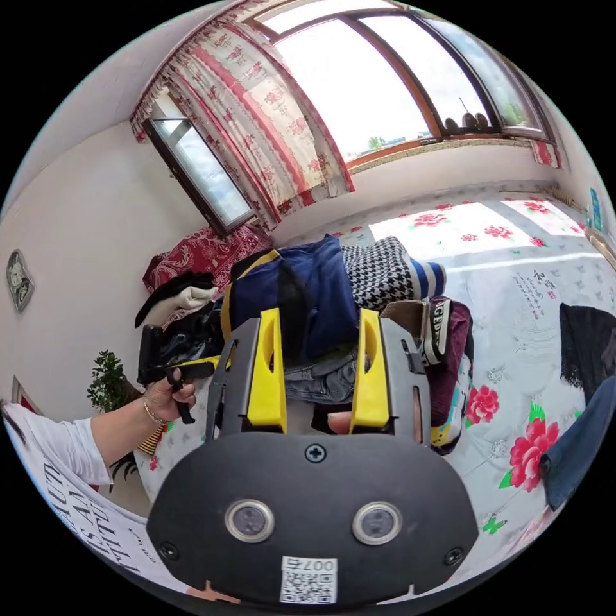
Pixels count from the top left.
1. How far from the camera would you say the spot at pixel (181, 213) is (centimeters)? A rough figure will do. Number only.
131
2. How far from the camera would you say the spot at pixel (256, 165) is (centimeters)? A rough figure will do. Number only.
101
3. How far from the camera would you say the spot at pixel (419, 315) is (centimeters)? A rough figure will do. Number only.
12
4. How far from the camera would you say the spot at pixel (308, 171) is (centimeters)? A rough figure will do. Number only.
98
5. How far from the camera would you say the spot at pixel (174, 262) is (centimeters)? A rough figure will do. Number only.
102
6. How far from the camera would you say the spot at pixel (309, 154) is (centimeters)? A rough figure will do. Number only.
91
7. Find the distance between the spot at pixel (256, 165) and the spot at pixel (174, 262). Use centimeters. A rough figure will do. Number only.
90
